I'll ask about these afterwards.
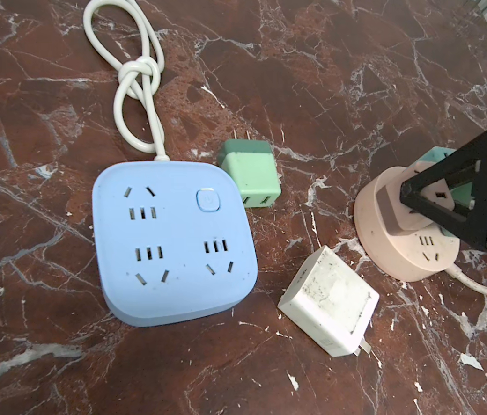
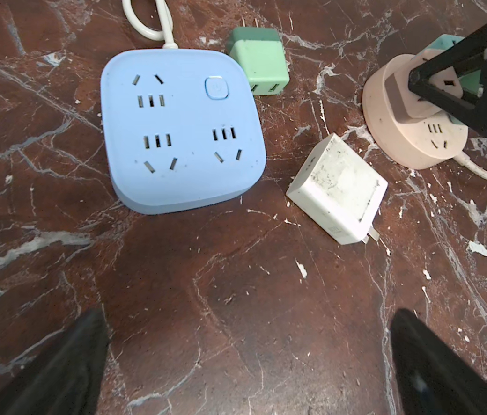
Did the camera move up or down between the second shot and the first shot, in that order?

up

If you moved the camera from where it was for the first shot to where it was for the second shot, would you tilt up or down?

down

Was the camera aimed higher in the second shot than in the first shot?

no

